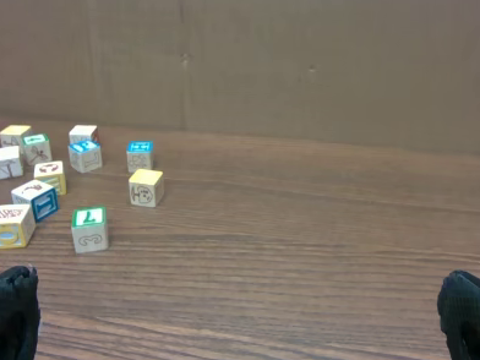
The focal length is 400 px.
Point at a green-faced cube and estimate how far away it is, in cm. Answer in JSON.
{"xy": [88, 223], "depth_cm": 36.8}
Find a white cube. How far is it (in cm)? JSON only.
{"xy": [4, 157], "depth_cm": 47.8}
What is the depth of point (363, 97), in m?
0.597
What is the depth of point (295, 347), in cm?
29.4
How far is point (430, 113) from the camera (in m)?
0.596
